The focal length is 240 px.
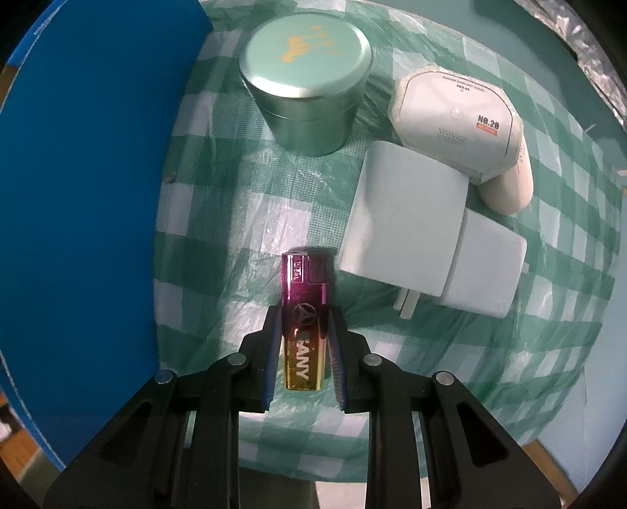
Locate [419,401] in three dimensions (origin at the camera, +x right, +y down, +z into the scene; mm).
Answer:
(40, 51, 65)

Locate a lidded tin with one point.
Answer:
[309, 90]

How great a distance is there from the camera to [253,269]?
0.137 meters

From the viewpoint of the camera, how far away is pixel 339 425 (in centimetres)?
14.7

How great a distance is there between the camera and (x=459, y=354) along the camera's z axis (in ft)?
0.449

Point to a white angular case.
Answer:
[454, 117]

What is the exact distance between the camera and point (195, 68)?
123 mm

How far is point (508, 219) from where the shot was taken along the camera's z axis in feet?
0.407

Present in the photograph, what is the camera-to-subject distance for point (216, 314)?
0.141 m

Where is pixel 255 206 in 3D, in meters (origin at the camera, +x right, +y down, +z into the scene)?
(-0.027, -0.027, 0.133)

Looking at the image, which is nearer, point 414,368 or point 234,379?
point 234,379

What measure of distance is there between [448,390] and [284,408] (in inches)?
4.87

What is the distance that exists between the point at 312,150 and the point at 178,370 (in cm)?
17.3

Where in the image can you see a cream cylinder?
(513, 183)

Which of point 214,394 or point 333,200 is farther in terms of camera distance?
point 333,200

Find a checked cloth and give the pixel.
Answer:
[243,234]

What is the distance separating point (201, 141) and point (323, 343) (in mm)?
138

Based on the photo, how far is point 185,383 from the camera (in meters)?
0.072

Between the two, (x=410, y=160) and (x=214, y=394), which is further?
(x=410, y=160)

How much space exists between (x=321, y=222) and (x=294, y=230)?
0.015 meters

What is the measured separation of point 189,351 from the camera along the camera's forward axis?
145mm

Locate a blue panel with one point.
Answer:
(78, 188)

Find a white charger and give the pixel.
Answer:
(423, 231)
